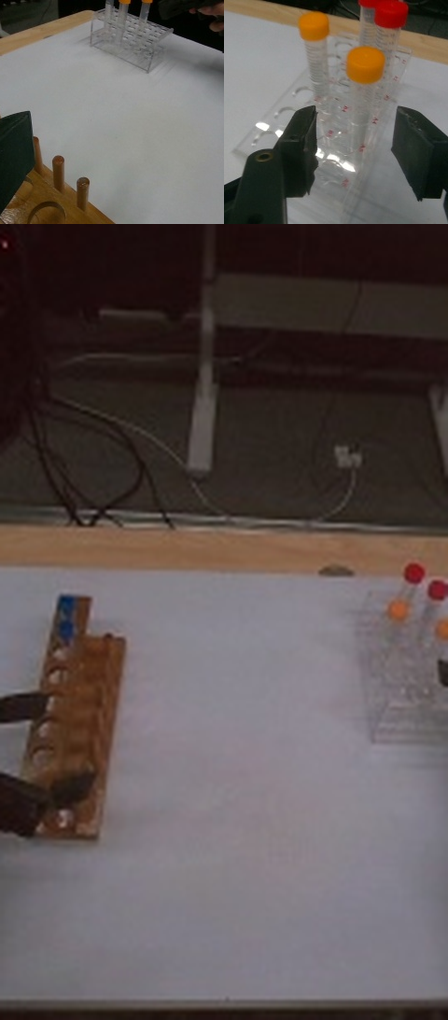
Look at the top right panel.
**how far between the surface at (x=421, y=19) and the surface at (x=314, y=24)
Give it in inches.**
65.1 inches

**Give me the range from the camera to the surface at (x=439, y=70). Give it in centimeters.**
27.7 centimeters

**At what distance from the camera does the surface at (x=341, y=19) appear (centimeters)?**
40.8 centimeters

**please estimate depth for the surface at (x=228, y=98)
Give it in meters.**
0.259 meters

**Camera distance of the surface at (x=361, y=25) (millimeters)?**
170 millimeters

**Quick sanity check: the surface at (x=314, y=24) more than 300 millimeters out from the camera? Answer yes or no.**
No

